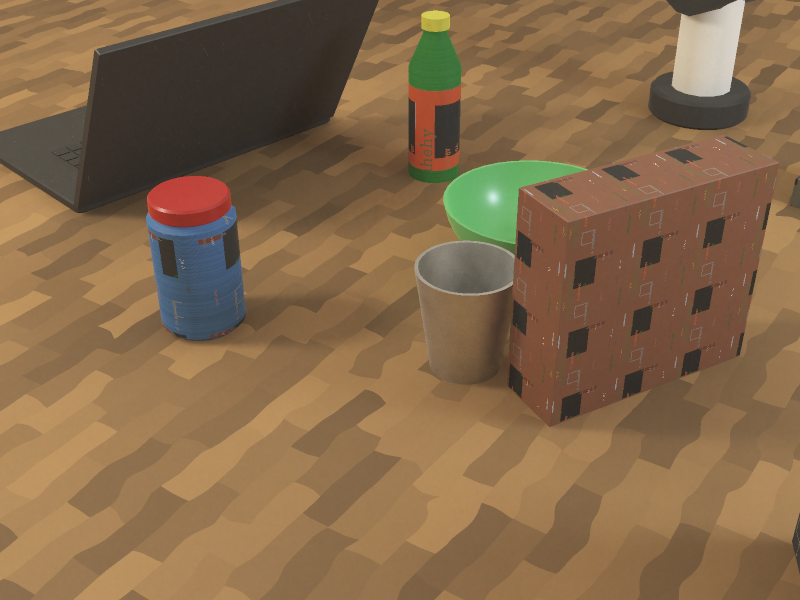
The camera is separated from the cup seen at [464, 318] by 81.0 centimetres.
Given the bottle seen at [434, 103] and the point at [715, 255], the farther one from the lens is the bottle seen at [434, 103].
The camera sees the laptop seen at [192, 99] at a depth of 108.6 centimetres.
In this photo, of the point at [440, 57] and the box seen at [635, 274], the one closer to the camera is the box seen at [635, 274].
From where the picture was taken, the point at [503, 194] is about 106.9 centimetres away.
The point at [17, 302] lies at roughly 96.5 centimetres from the camera.
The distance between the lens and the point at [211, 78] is 107.9 centimetres.
